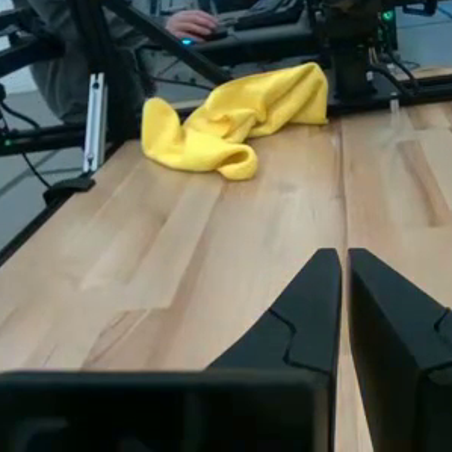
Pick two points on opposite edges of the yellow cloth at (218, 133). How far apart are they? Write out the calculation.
Real span ≈ 25.5 cm
Edge pixels: (145, 151), (326, 109)
Span in pixels = √((326 − 145)² + (151 − 109)²) = 186 px
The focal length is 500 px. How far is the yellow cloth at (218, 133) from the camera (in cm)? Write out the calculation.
Distance = focal length × real span ÷ span in pixels = 500 × 25.5 ÷ 186 = 68.5 cm
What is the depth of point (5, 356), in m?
0.353
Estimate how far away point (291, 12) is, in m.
1.169
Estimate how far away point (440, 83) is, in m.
0.767
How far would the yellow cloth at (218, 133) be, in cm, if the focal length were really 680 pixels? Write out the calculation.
Distance = focal length × real span ÷ span in pixels = 680 × 25.5 ÷ 186 = 93.2 cm
